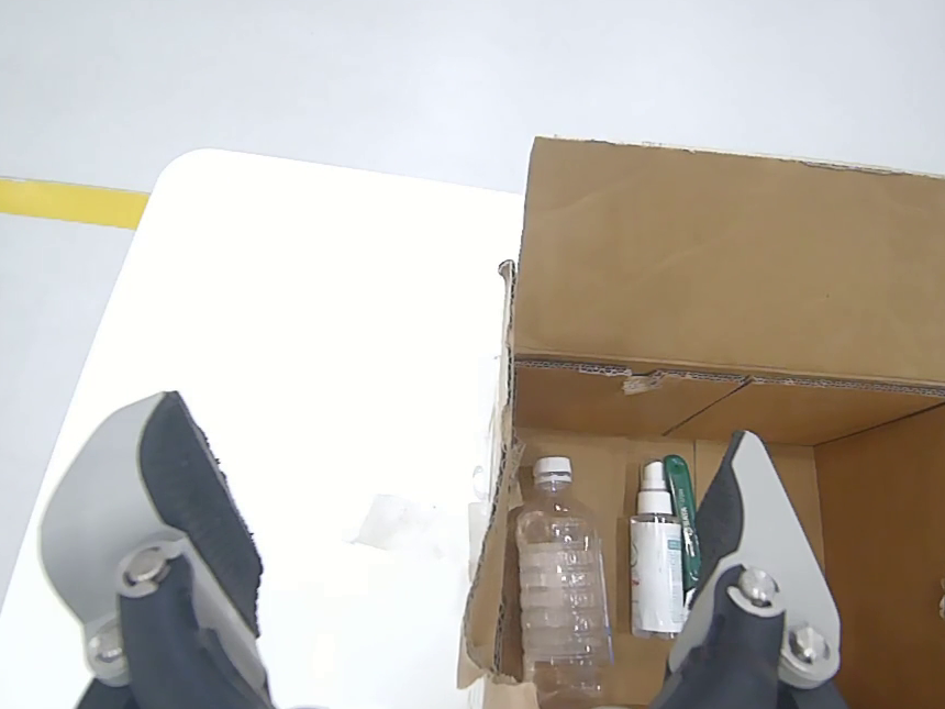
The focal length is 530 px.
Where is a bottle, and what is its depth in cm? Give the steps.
Location: (567, 649)
Endpoints: (520, 592), (604, 586)
Size in pixels = √((604 - 520)² + (592 - 586)²) = 84 px
True size ≈ 6.4 cm
Distance from the camera = focal length × true size / size in pixels = 530 × 6.4 / 84 = 40.4 cm
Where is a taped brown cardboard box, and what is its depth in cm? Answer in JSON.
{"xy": [689, 298], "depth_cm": 29.6}
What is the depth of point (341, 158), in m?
1.242
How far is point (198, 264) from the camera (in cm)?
50.5
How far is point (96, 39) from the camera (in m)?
1.325
